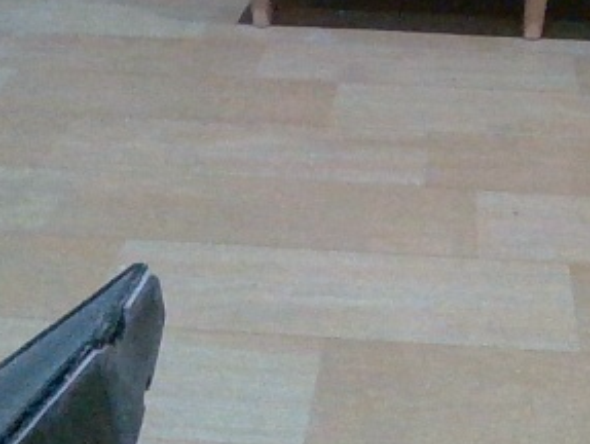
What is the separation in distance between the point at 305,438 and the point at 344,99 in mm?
566

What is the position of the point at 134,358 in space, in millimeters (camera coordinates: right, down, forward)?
(-18, 15, 97)

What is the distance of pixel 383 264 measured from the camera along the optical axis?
0.887 meters

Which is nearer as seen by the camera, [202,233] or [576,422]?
[576,422]

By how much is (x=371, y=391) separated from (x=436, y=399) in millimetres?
59

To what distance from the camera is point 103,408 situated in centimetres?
9.1

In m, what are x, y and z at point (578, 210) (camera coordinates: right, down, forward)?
(0.331, -0.012, 0.928)

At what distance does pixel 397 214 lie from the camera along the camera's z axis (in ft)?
3.114

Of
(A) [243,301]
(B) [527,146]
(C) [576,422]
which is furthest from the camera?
(B) [527,146]

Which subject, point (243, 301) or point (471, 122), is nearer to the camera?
point (243, 301)

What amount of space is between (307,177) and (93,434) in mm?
929

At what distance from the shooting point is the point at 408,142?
1.062 meters

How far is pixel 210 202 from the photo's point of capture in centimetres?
99.1

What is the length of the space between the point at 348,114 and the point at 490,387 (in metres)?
0.494

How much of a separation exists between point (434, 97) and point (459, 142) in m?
0.123

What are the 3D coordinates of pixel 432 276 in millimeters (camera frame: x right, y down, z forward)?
(146, 57, 867)

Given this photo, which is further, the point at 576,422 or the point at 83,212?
the point at 83,212

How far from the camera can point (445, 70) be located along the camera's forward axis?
3.982 ft

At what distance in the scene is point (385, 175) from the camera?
1.008m

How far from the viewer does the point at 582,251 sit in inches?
34.47

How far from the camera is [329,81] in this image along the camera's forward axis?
1207 mm

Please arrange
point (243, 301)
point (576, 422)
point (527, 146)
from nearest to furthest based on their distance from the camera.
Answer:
point (576, 422)
point (243, 301)
point (527, 146)

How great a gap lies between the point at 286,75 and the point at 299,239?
1.274ft
